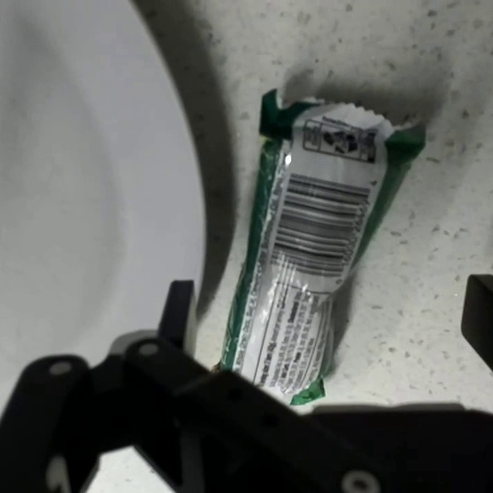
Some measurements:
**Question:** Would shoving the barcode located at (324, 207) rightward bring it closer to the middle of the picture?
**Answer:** no

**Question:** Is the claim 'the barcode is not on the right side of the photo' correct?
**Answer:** no

